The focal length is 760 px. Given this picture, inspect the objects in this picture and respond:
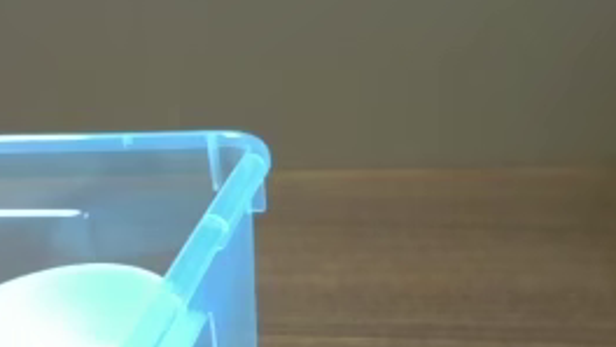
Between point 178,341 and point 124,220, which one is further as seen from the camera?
point 124,220

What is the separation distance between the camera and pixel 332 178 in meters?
0.622

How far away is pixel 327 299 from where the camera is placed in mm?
464

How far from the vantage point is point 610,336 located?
15.91 inches

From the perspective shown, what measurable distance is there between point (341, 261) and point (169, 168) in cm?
17.4

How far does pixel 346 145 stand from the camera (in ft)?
2.059

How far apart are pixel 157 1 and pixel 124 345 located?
0.425 m

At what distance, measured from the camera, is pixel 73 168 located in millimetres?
374

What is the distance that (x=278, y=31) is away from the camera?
1.945ft

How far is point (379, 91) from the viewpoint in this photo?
0.603 m

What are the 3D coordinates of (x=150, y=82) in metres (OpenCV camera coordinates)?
(-0.127, -0.073, 0.625)

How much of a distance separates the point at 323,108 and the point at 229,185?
0.318 metres

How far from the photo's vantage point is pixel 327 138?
62.6cm

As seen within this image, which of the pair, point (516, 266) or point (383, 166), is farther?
point (383, 166)

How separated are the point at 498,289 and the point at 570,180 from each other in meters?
0.165

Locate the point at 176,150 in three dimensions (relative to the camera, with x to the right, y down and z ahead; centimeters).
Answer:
(-6.1, -1.1, 35.8)

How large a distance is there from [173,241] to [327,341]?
0.108m

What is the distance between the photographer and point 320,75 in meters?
0.604

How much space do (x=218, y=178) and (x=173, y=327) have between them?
139mm

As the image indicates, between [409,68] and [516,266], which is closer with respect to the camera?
[516,266]

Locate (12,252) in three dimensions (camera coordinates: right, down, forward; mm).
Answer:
(-153, 42, 402)

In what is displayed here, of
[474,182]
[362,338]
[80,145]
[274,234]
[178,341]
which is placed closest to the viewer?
[178,341]

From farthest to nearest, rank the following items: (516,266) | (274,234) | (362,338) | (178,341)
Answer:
(274,234), (516,266), (362,338), (178,341)
